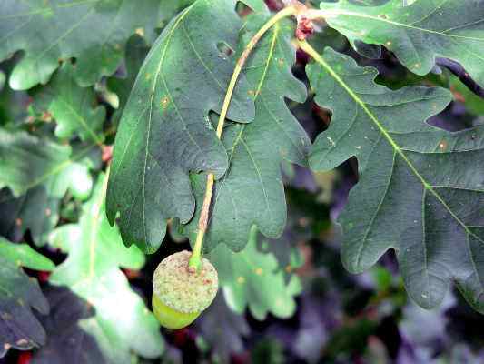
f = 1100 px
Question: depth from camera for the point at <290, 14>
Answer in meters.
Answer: about 0.292 m

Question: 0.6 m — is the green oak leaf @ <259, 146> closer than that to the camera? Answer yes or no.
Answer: yes

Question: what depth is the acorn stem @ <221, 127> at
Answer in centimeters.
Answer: about 27.7 cm

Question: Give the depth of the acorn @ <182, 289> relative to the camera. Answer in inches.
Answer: about 10.2 in

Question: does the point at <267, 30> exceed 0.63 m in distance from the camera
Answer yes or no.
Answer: no

